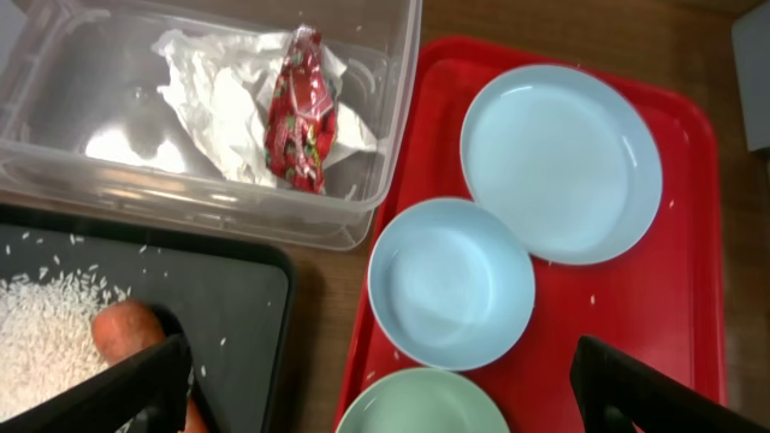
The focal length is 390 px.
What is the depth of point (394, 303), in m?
0.309
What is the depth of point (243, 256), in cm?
29.9
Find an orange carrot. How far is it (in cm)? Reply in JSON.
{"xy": [126, 331], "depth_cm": 25.1}
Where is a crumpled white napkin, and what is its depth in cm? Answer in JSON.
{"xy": [212, 83], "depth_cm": 29.5}
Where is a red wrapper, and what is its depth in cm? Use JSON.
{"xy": [301, 114], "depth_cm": 31.1}
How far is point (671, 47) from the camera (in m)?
0.412
